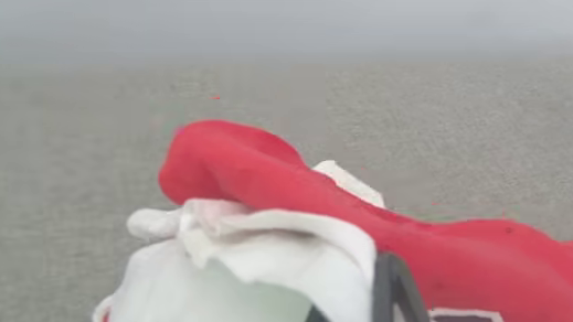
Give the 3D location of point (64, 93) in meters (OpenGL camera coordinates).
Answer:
(-0.121, 0.036, -0.339)

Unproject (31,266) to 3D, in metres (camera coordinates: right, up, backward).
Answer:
(-0.105, -0.045, -0.246)

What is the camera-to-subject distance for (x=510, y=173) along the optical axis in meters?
0.336

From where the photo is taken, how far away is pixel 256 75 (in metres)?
0.378

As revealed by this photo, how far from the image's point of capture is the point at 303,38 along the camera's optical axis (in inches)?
21.91

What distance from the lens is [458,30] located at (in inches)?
23.69

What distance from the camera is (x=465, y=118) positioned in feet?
1.227

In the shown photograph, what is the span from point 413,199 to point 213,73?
6.11 inches

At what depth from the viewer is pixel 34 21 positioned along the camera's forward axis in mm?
482

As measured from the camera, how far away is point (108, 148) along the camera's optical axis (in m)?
0.306

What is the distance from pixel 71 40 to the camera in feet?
1.642

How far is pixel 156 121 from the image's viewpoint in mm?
329

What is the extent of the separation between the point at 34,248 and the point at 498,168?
0.854ft

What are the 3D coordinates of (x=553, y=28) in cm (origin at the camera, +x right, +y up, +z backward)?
(32.5, 16.6, -64.0)
